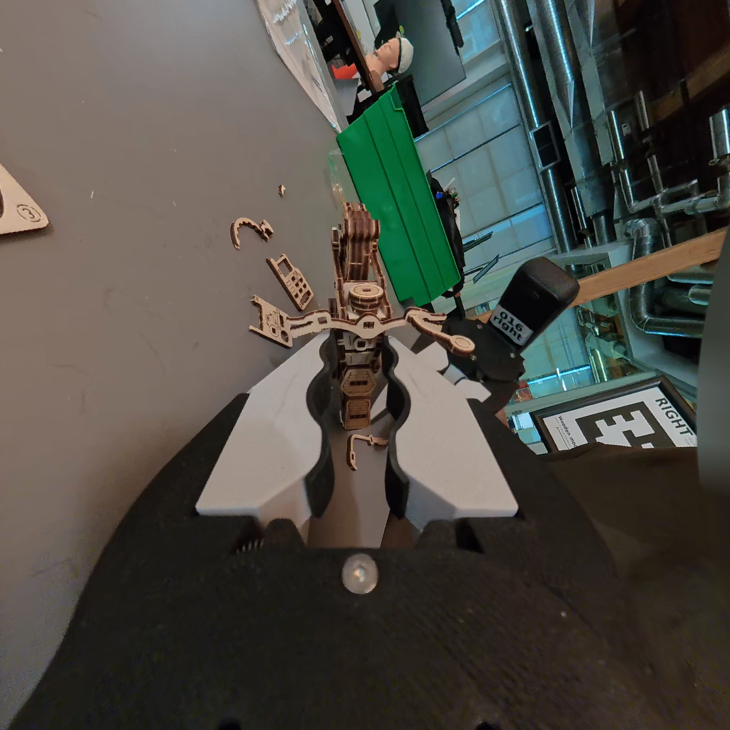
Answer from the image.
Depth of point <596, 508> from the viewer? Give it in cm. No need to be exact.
In this image, the depth of point <596, 508> is roughly 25 cm.
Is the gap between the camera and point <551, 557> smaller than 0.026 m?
no
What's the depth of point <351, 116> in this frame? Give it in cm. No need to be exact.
Seen from the camera, point <351, 116> lies at a depth of 277 cm.
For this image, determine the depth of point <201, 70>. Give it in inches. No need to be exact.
The distance between the lens and point <201, 70> is 7 in.
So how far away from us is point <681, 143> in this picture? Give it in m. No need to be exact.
The camera is separated from point <681, 143> by 2.98 m.
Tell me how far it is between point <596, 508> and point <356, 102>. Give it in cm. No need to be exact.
The segment joining point <596, 508> and point <356, 102> has a length of 354 cm.
